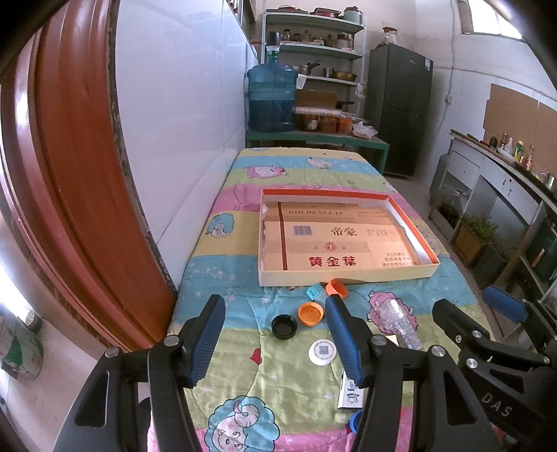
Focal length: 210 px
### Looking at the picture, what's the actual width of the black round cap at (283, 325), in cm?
~3.0 centimetres

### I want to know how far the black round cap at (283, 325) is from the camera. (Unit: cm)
~24.0 centimetres

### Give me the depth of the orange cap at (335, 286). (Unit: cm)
~27.1 centimetres

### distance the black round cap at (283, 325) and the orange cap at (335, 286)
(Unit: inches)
~3.4 inches

